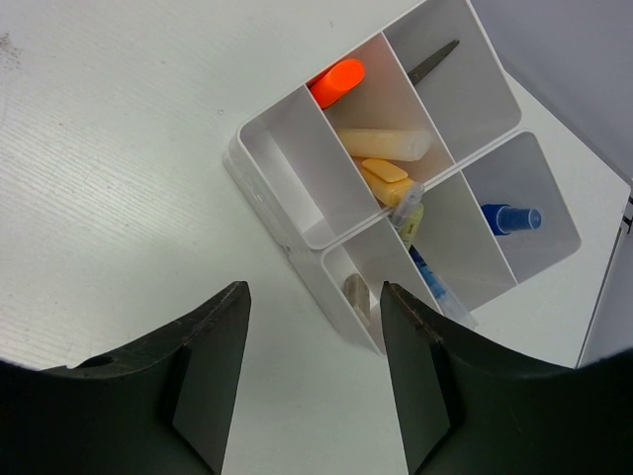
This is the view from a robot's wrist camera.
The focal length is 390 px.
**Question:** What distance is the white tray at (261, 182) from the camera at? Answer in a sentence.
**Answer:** The white tray at (261, 182) sits about 253 mm away.

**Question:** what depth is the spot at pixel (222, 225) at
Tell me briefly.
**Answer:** 302 mm or so.

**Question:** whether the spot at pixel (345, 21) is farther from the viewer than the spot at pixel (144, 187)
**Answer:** Yes.

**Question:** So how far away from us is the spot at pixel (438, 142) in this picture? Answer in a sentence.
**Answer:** It's 243 mm away.

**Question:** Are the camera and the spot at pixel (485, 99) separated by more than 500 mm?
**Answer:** No.

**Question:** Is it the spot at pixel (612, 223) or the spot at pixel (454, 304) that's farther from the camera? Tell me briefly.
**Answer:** the spot at pixel (612, 223)

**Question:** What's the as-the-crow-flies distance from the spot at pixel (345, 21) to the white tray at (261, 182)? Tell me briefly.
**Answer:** ~193 mm

